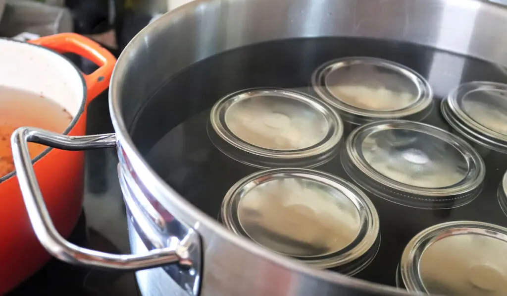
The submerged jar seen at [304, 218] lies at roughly 16 inches from the camera.
